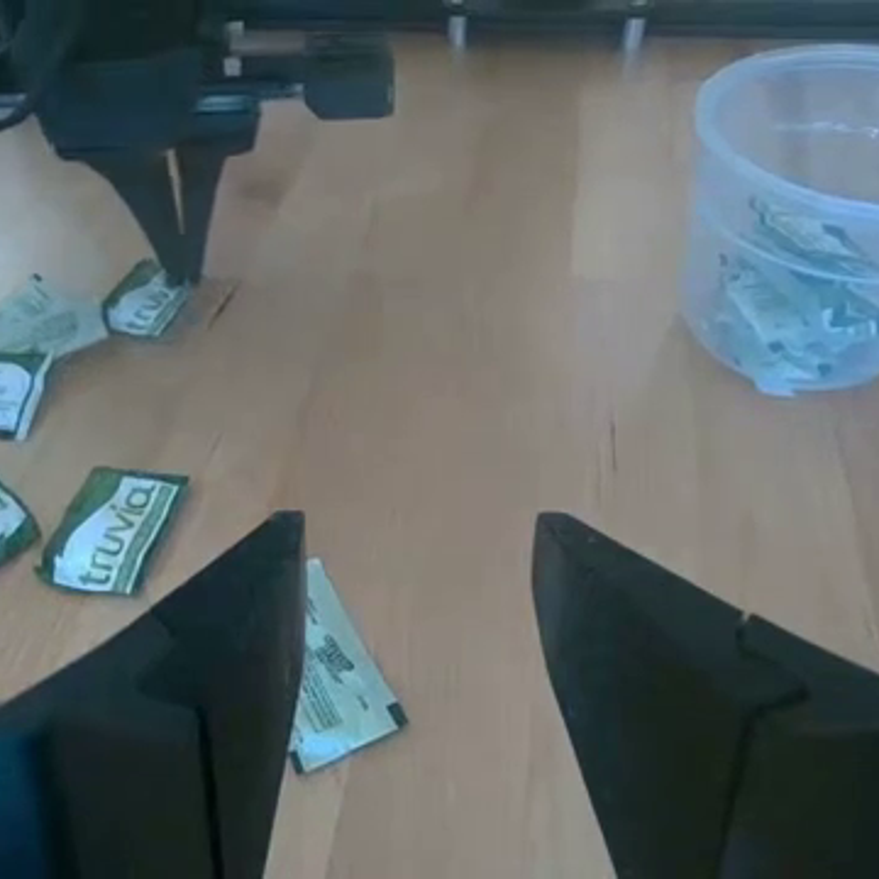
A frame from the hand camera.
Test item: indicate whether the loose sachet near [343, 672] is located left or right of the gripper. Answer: Left
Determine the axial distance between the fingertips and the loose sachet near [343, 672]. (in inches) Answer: 3.7in
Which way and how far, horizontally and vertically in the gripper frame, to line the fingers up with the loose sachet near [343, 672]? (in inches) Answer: 0.4in to the left, 3.5in down
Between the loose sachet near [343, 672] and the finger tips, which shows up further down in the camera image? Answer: The loose sachet near [343, 672]
